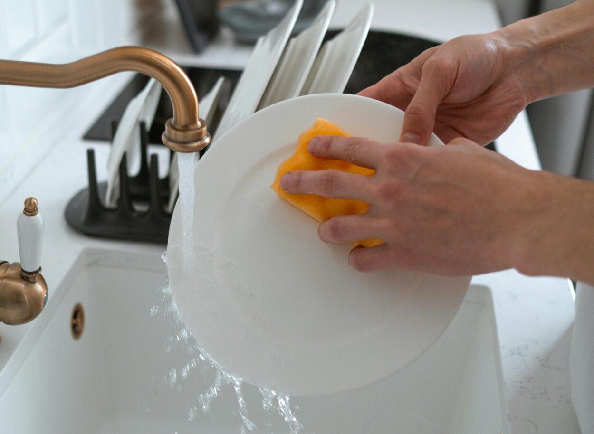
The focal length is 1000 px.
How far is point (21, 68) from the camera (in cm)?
68.9
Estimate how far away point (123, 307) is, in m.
1.00
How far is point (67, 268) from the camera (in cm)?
95.0
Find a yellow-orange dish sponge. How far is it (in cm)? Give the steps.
Pixel: (321, 164)
Edge pixels: (300, 135), (354, 243)
Span in pixels = √((354 − 300)² + (243 − 135)²) = 121 px
Actual span ≈ 9.8 cm
Distance = focal length × actual span ÷ span in pixels = 1000 × 9.8 ÷ 121 = 81.0 cm
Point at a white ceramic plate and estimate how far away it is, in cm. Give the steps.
Pixel: (293, 272)
Edge pixels: (229, 132), (358, 386)
Span in pixels = √((358 − 229)² + (386 − 132)²) = 285 px
Actual span ≈ 23.3 cm
Distance = focal length × actual span ÷ span in pixels = 1000 × 23.3 ÷ 285 = 81.8 cm
